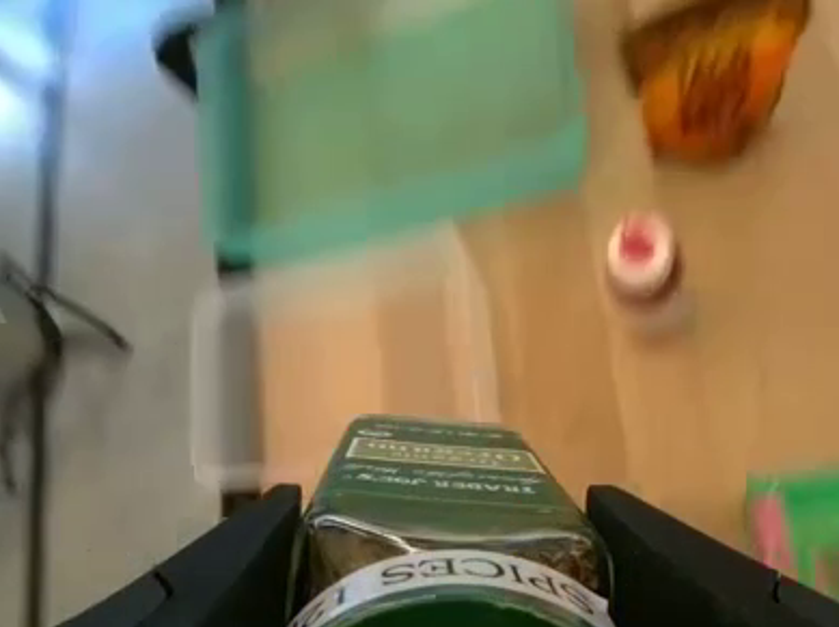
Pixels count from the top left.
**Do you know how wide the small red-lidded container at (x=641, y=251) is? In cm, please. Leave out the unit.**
3.3

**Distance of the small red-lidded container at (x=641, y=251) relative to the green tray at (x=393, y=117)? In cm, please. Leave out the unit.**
25.9

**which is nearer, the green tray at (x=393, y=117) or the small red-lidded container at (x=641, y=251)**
small red-lidded container

